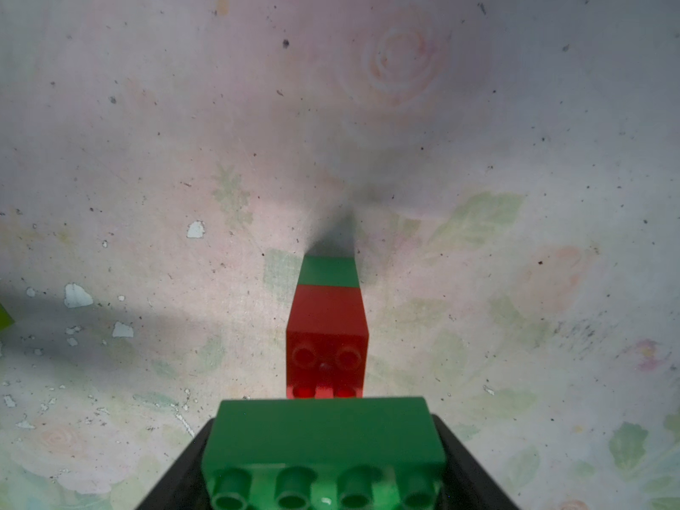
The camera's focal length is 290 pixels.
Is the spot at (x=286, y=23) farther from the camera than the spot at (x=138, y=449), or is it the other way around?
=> spot at (x=138, y=449)
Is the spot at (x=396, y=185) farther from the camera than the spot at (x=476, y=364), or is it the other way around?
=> spot at (x=476, y=364)
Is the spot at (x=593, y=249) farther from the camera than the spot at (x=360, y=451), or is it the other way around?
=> spot at (x=593, y=249)
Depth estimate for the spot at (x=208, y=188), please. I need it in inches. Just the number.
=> 6.5
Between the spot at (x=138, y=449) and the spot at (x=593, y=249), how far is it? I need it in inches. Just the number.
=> 14.4
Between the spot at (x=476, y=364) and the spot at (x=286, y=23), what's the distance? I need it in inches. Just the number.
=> 9.0
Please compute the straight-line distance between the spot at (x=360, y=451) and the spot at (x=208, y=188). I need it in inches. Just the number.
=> 5.9
